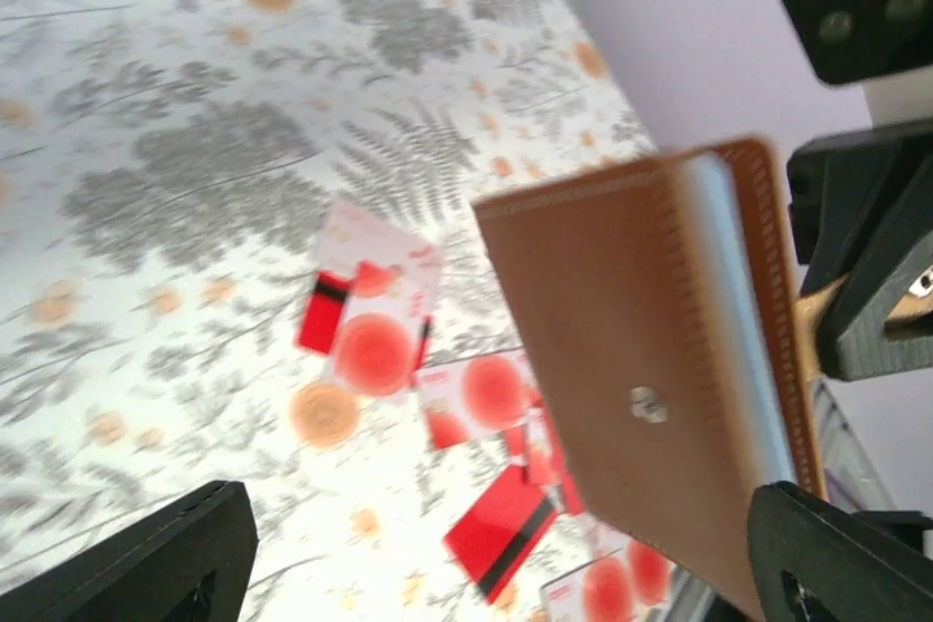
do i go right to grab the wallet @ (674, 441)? yes
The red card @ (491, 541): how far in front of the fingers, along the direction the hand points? 19.5 cm
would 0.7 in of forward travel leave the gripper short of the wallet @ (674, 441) yes
